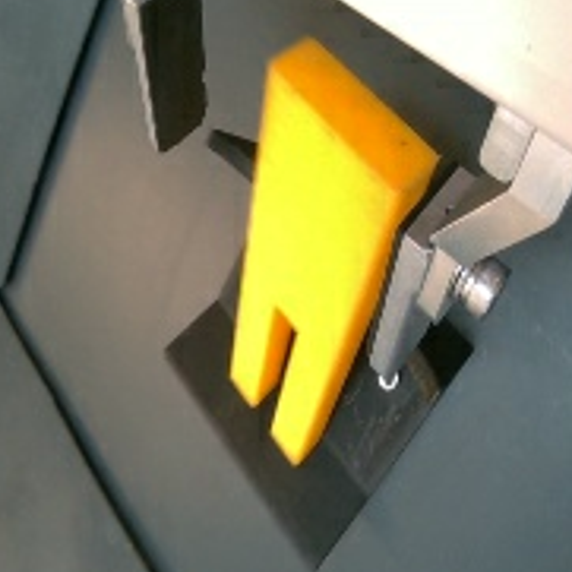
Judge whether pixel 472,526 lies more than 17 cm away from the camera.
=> yes
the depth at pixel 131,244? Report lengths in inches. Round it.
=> 13 in
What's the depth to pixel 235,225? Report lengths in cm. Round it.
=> 29 cm
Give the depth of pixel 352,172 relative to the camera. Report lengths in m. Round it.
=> 0.14 m
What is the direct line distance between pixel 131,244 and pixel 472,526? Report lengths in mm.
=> 242 mm
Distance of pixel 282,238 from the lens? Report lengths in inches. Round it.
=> 7 in
